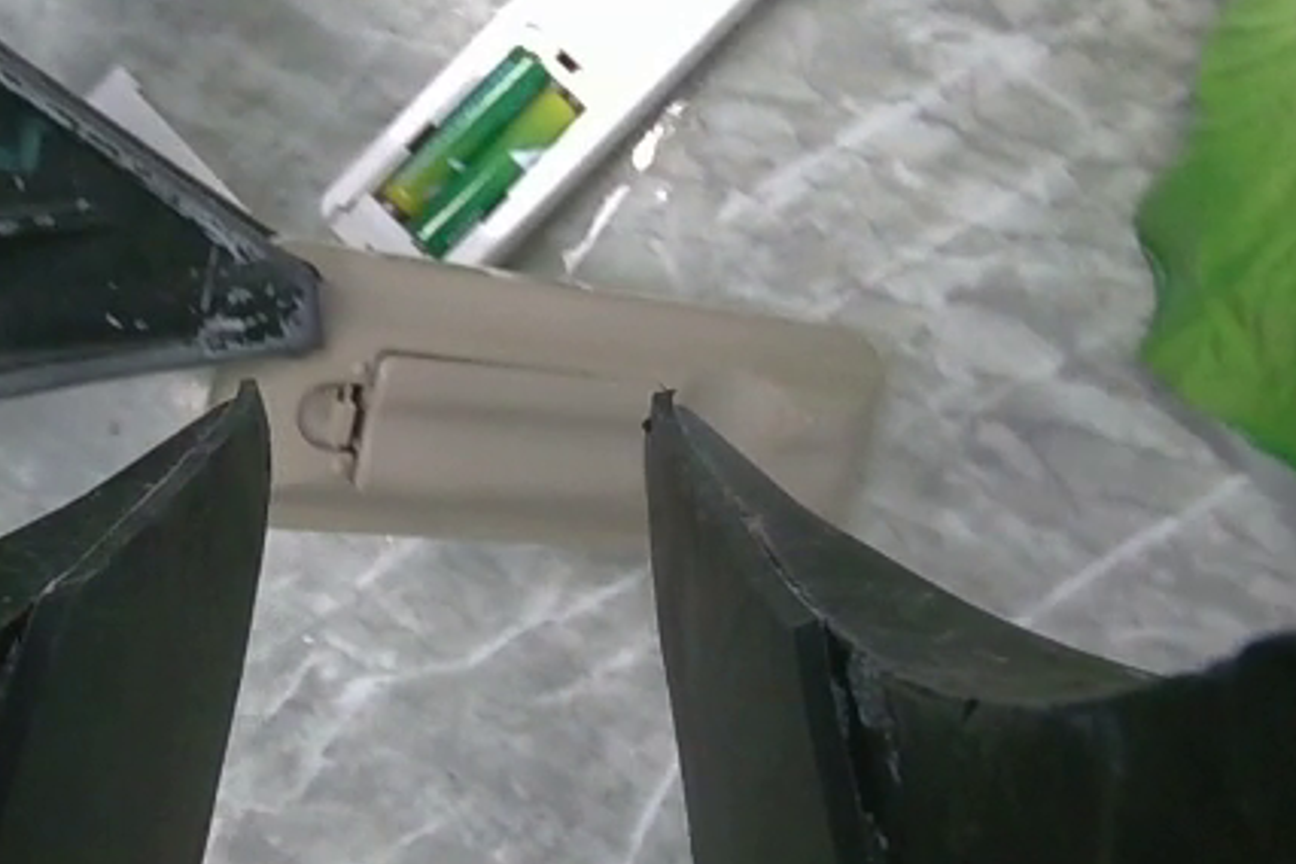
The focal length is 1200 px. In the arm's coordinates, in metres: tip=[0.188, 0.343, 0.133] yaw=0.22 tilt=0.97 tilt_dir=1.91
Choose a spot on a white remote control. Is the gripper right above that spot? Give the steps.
White remote control: at (576, 62)
Spot straight below the gripper: (522, 417)
Error right in the image ≈ 0.005 m
Error up in the image ≈ 0.074 m
Image right, in the arm's axes = (cos(yaw), sin(yaw)) = (cos(0.22), sin(0.22)) = (0.976, 0.218)
Image up, in the arm's axes = (-sin(yaw), cos(yaw)) = (-0.218, 0.976)
Move = error right · image right + error up · image up = 0.005 · (0.976, 0.218) + 0.074 · (-0.218, 0.976) = (-0.011, 0.073) m
Target = tip + move = (0.188, 0.343) + (-0.011, 0.073) = (0.177, 0.416) m
Distance to move = √((-0.011)² + 0.073²) = 0.074 m
Lined up (within 0.02 m)? 0.074 ≥ 0.02, so no
